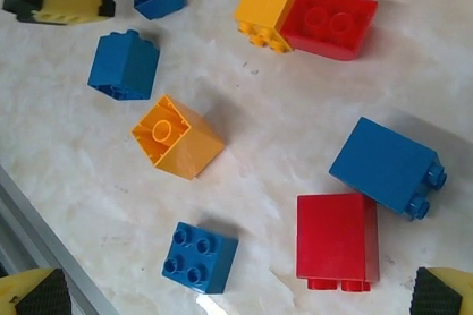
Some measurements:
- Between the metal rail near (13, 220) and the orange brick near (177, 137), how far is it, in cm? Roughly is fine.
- About 20cm apart.
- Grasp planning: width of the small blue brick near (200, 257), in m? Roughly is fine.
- Probably around 0.04m.
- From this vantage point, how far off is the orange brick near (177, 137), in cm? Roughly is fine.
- Roughly 25cm from the viewpoint.
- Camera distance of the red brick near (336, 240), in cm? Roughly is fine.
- 20cm from the camera.
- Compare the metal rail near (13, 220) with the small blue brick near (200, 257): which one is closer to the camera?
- It's the small blue brick.
